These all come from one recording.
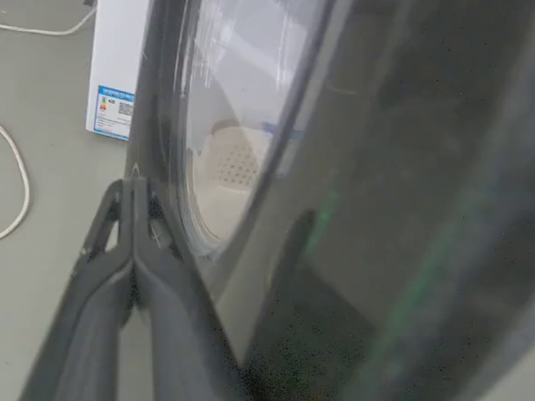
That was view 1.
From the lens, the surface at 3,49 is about 77.4 centimeters away.
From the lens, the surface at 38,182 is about 65.7 centimeters away.
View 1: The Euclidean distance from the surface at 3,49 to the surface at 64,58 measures 12.4 centimeters.
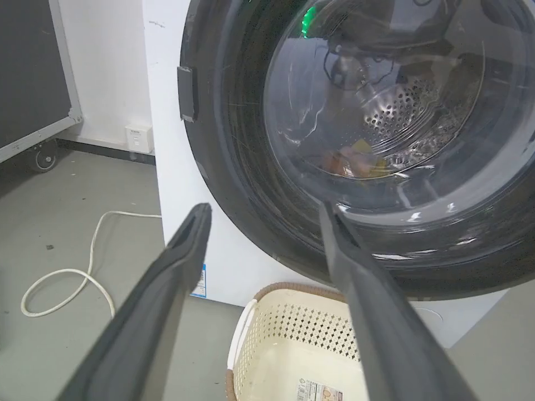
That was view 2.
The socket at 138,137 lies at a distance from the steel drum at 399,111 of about 94.7 centimeters.
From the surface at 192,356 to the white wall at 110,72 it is 91.9 centimeters.
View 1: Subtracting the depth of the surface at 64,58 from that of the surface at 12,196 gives -18.9 centimeters.
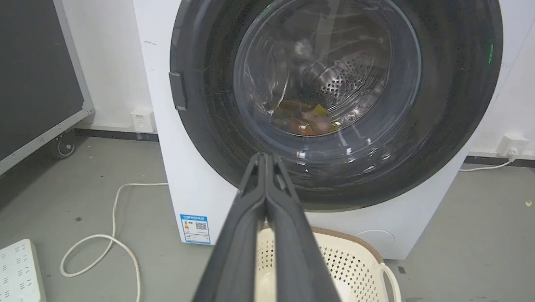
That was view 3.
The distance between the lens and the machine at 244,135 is 44.8 centimeters.
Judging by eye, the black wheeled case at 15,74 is 70.7 centimeters from the camera.
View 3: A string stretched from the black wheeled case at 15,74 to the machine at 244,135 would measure 83.2 centimeters.
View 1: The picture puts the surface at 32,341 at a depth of 54.2 centimeters.
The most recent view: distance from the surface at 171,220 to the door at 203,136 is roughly 44.7 centimeters
